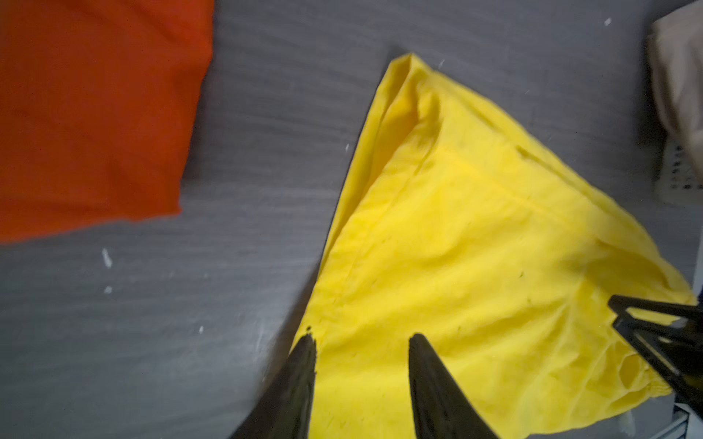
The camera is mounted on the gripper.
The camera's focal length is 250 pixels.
**Question:** What direction, left or right, puts the gripper in line with the orange shorts at (95, 113)?
A: left
B: right
**Answer:** A

**Question:** How far in front of the end effector tip, along its axis, is the orange shorts at (95, 113)?
A: 47 mm
B: 26 mm
**Answer:** A

**Question:** From the gripper's perspective, how far above or below its aim is the orange shorts at (95, 113)?
A: 76 mm up
B: 76 mm down
**Answer:** A

